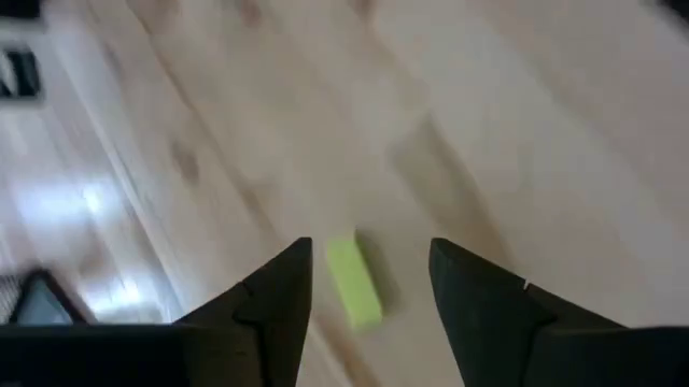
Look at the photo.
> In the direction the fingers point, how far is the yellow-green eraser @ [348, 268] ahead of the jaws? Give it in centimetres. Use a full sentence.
The approach depth from the fingertips to the yellow-green eraser @ [348, 268] is about 7.7 centimetres.
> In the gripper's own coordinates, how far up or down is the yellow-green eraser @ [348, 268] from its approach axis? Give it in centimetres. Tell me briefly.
Go 5.2 centimetres down.
